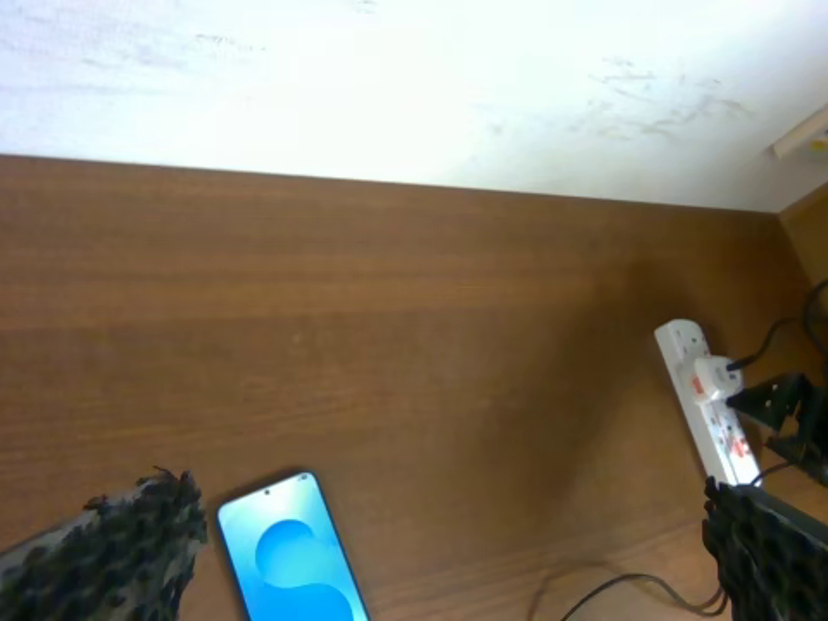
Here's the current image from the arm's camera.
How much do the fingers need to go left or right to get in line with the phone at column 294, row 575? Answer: Should be 0.121 metres left.
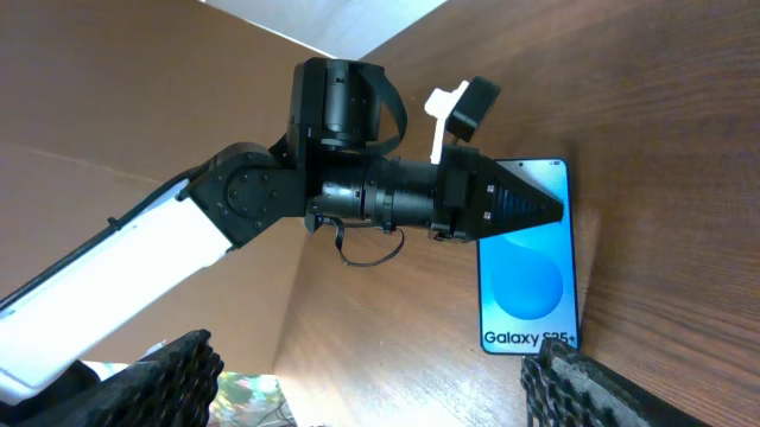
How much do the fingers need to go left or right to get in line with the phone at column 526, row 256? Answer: Should be 0.118 metres right.
